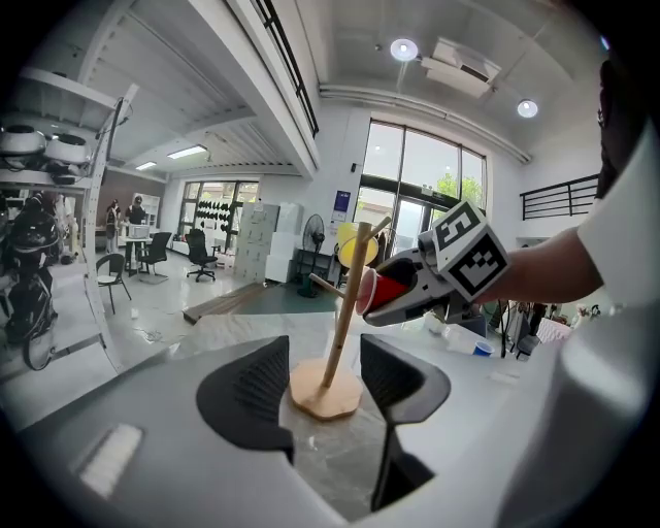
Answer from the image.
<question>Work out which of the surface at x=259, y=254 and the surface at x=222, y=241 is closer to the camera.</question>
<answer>The surface at x=259, y=254</answer>
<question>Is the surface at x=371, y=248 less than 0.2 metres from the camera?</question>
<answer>No</answer>
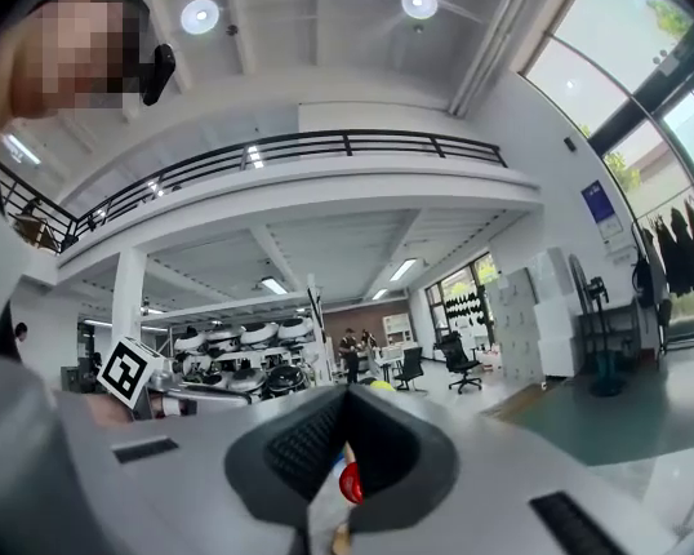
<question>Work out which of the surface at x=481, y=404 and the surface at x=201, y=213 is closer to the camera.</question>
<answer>The surface at x=201, y=213</answer>
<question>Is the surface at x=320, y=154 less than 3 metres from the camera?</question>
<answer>Yes</answer>
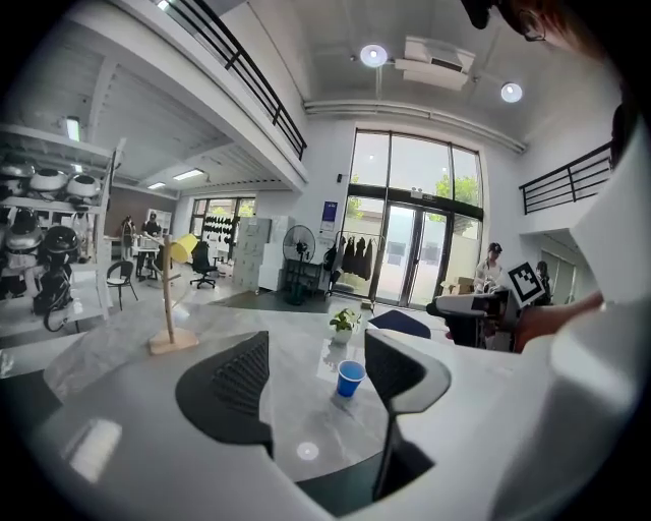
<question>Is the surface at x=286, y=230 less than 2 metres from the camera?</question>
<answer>No</answer>
